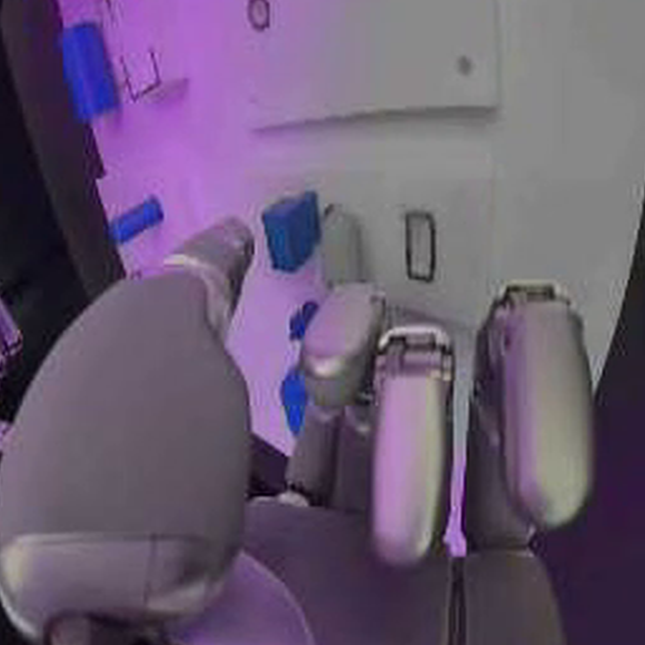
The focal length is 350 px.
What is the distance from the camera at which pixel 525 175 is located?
100 mm

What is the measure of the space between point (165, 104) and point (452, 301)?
0.612ft

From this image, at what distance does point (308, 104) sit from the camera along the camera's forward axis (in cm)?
12.6

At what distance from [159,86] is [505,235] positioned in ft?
0.57

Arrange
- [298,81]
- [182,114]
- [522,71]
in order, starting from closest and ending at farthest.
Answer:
[522,71], [298,81], [182,114]

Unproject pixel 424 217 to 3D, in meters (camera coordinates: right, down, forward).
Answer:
(0.038, -0.031, 0.122)

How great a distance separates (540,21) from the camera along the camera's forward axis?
0.252ft

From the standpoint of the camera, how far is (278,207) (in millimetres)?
134

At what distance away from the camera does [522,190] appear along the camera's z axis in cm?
10.3

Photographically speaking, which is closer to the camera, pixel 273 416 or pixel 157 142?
pixel 157 142

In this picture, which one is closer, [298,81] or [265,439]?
[298,81]

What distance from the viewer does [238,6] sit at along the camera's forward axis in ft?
0.39

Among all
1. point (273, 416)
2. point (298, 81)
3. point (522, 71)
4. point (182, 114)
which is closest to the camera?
point (522, 71)

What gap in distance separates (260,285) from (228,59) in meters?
0.11

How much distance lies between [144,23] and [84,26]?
3.55 inches

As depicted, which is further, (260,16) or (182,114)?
(182,114)

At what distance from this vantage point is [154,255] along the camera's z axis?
0.25 metres

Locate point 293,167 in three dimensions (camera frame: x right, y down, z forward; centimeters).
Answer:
(-1.2, -5.6, 14.7)

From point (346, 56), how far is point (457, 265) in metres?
0.07

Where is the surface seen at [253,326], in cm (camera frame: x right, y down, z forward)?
(-4.8, 0.2, 23.1)

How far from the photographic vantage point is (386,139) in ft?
0.40

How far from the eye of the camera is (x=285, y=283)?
19.1cm

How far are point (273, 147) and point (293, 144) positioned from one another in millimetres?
12
